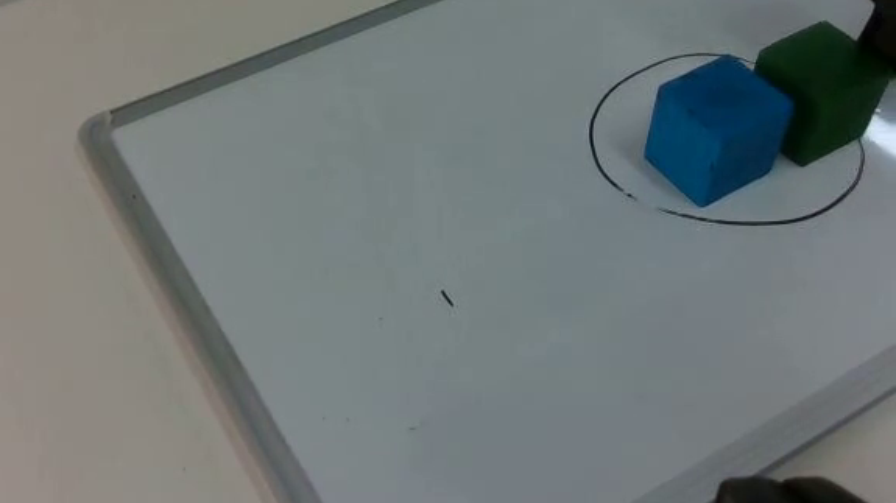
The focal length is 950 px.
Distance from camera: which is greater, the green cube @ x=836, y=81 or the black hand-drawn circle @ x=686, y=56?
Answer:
black hand-drawn circle
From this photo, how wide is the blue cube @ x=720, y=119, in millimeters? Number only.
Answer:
75
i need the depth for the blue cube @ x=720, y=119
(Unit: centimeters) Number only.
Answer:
48.2
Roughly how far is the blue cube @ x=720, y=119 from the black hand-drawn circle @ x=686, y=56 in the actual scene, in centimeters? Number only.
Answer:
13.2
